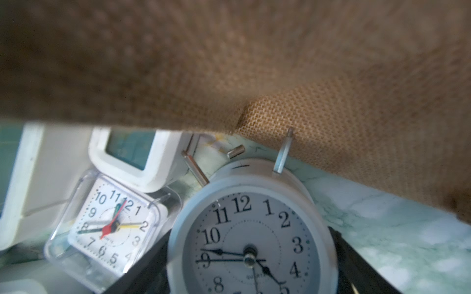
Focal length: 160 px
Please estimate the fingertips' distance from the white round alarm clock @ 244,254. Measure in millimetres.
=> 17mm.
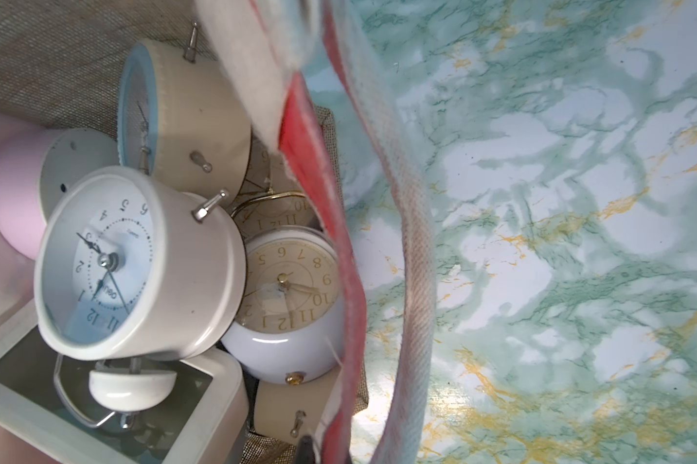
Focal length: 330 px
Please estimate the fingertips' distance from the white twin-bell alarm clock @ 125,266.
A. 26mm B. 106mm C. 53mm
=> B
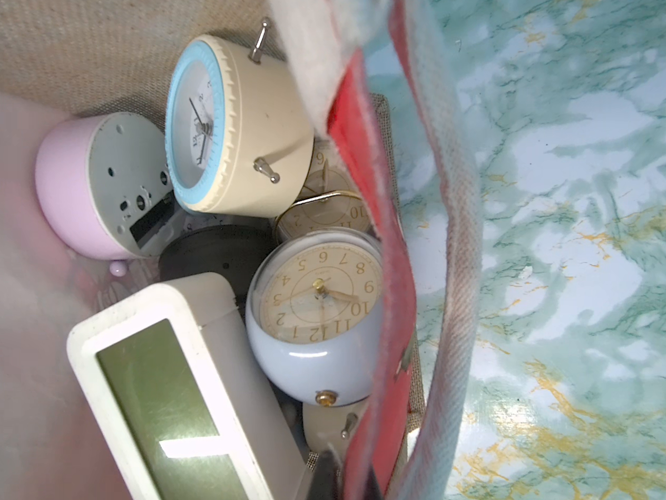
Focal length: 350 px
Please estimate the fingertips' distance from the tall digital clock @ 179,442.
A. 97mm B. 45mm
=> A
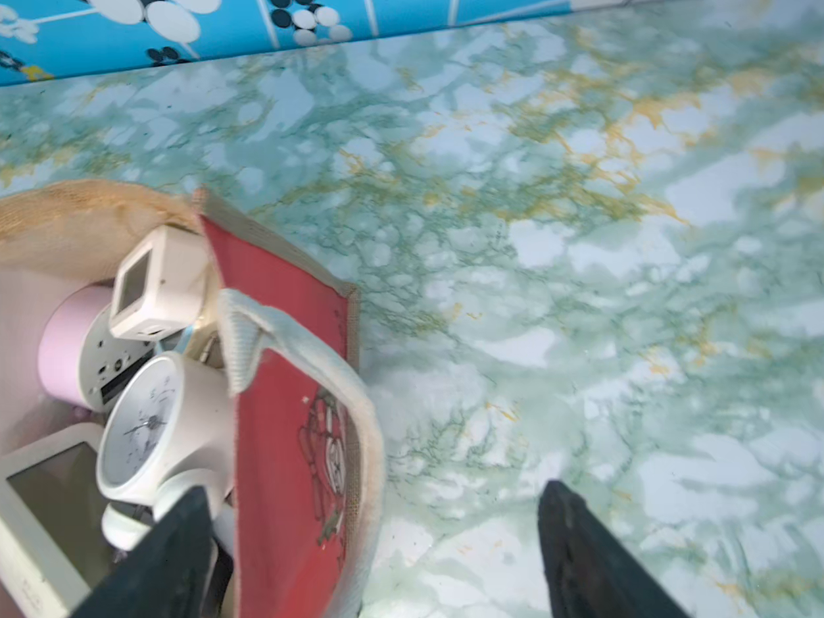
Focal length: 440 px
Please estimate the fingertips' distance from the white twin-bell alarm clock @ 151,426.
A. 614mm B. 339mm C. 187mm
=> C
